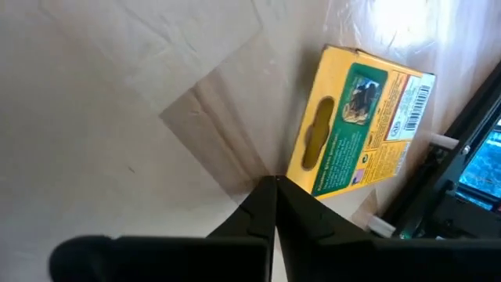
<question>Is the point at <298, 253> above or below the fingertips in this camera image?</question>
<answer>In the camera image, the point at <298, 253> is below the fingertips.</answer>
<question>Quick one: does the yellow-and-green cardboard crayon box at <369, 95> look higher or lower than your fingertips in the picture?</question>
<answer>The yellow-and-green cardboard crayon box at <369, 95> is higher in the picture.</answer>
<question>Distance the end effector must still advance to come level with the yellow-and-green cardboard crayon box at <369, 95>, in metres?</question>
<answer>Close to 0.023m.</answer>
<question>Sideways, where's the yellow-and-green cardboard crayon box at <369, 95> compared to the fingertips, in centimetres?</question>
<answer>Roughly 4.5cm to the right.</answer>
